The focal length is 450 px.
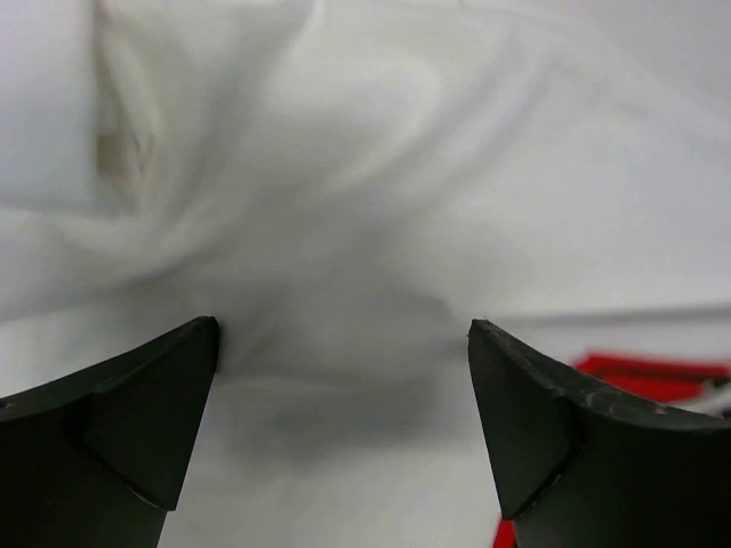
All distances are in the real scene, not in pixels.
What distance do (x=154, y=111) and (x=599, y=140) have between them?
150 mm

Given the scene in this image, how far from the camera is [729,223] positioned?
0.172 meters

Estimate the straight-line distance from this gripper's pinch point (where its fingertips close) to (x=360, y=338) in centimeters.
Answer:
2.1

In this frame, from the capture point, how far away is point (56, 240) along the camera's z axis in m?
0.147

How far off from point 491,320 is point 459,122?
0.243 feet

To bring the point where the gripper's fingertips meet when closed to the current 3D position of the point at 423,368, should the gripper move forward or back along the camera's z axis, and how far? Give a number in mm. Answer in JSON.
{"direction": "forward", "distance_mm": 26}

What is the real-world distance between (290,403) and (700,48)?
19.3 centimetres

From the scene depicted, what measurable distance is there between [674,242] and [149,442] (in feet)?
0.629

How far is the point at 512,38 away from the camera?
145 millimetres

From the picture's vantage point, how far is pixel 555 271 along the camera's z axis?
170 mm

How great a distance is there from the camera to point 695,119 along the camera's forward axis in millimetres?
159

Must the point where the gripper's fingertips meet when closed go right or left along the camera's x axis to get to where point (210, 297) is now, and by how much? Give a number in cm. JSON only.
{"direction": "left", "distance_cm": 4.6}

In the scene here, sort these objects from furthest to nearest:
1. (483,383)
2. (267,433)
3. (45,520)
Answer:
(267,433) → (483,383) → (45,520)

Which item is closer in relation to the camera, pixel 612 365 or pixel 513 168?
pixel 513 168

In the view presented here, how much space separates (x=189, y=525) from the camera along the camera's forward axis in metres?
0.184

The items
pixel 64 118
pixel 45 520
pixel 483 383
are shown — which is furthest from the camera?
pixel 483 383

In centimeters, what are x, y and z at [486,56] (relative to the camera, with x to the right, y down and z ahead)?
(4.2, -7.3, 14.6)

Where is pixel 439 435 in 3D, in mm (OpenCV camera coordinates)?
(34, 65, 185)

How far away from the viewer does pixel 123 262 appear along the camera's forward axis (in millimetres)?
151

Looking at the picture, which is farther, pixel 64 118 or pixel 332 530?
pixel 332 530

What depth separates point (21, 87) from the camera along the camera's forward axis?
0.345ft

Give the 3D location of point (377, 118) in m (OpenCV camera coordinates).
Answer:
(0.007, -0.053, 0.148)

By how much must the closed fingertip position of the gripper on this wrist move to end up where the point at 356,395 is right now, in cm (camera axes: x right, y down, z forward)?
(0.5, 2.9, 2.6)

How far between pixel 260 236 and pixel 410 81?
0.071 meters

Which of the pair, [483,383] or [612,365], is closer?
[483,383]

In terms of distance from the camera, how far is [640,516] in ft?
0.204

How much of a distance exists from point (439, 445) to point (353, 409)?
4.1cm
